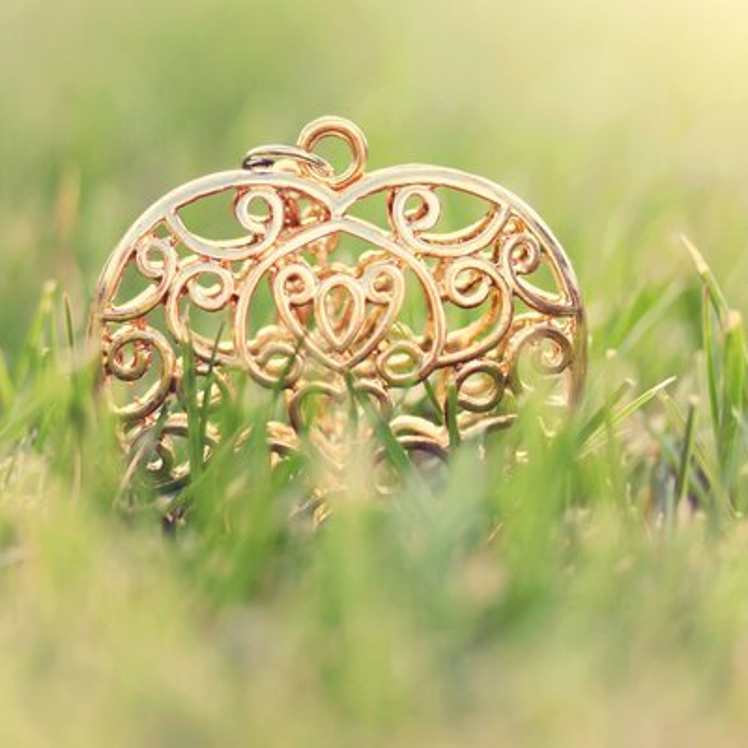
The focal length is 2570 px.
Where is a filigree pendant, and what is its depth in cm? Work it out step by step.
Location: (335, 305)
Edges: (96, 313), (578, 298)
Size in pixels = √((578 - 96)² + (313 - 298)²) = 482 px
Real size ≈ 3.8 cm
Distance = focal length × real size / size in pixels = 2570 × 3.8 / 482 = 20.3 cm
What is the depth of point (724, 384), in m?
0.21
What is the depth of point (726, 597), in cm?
18.5
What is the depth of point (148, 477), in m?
0.20
